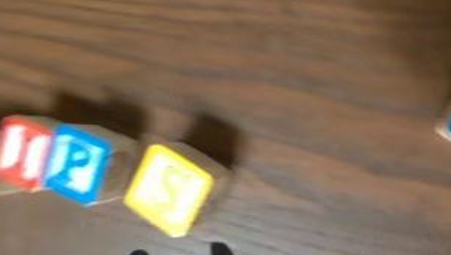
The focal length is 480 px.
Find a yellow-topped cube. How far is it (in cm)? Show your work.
Position in the image: (172, 186)
Opposite edges: (150, 221), (186, 158)
Size in pixels = sqrt((186 - 150)^2 + (221 - 158)^2) = 73 px
Physical size: about 3.1 cm
Depth = focal length * physical size / size in pixels = 480 * 3.1 / 73 = 20.4 cm
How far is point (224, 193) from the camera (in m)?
0.22
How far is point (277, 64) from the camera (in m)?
0.22
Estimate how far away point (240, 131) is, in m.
0.22
